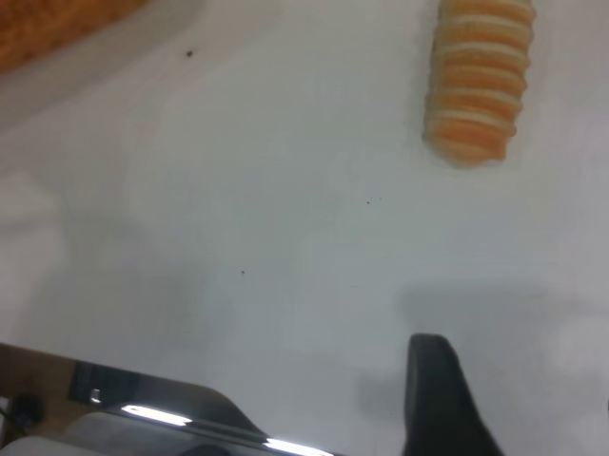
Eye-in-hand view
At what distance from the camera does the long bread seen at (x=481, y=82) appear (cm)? approximately 37.1 cm
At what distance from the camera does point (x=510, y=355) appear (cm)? approximately 39.1 cm
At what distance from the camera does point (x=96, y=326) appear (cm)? approximately 43.1 cm
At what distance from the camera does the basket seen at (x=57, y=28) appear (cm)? approximately 44.7 cm
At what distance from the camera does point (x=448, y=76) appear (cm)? approximately 38.0 cm
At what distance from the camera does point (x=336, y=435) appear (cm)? approximately 40.0 cm
